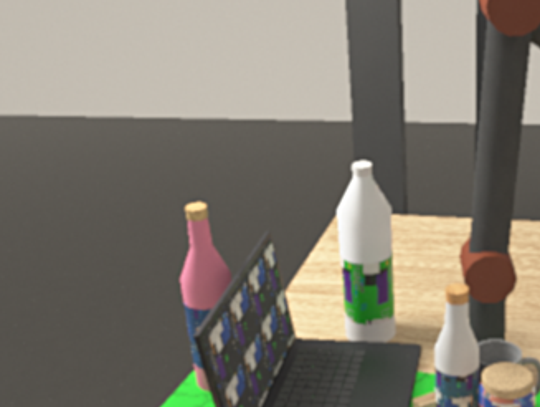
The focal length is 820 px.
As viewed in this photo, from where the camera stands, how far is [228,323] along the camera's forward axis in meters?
1.14

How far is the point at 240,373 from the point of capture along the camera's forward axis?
1.16 m

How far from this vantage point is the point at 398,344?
1.35m

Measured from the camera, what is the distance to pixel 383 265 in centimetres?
133.4

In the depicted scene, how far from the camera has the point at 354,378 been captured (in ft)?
4.17

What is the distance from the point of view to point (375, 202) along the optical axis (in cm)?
130.3

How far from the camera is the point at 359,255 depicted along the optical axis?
132.3cm

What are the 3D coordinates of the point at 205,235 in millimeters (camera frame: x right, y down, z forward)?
(-95, 48, 1228)

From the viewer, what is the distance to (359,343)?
1.37m

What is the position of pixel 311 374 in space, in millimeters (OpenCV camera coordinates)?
(65, 274, 1296)

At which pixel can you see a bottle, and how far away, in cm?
(367, 260), 132.3 cm
